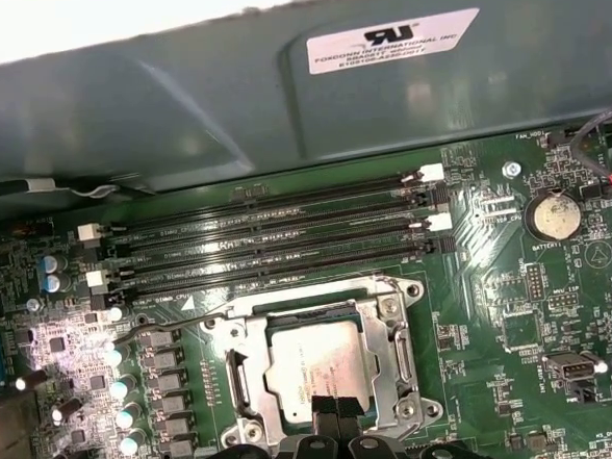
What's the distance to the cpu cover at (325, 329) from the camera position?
Around 17.9 centimetres
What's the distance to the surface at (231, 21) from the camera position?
Around 6.2 centimetres
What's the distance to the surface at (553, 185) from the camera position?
Around 18.5 centimetres
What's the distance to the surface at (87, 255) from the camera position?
Around 17.4 centimetres
